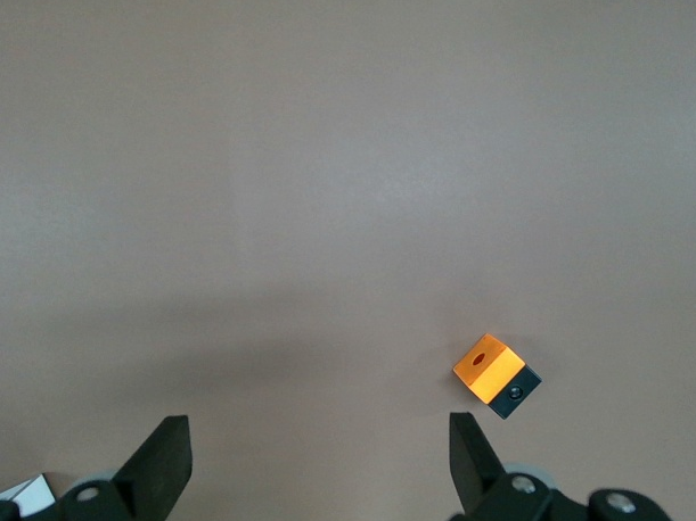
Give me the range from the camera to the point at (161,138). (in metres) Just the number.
0.576
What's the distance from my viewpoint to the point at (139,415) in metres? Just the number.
0.605
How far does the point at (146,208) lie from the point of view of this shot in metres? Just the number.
0.584
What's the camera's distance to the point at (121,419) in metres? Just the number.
0.604
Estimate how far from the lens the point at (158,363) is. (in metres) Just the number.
0.600
